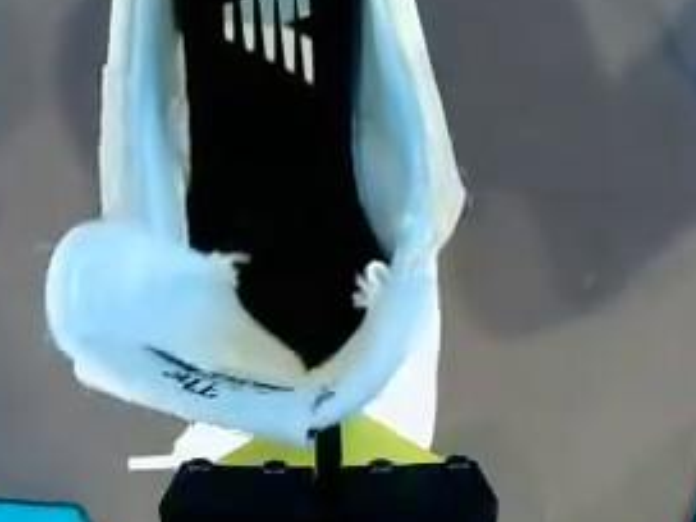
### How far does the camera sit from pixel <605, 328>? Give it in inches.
Maybe 9.9 in.

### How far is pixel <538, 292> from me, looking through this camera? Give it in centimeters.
24.1 cm, roughly.

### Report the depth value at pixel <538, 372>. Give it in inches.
It's about 10.1 in away.

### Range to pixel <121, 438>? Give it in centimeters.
Looks like 25.8 cm.

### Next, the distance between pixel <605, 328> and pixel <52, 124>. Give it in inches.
About 10.9 in, straight-line.

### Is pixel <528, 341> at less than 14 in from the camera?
yes

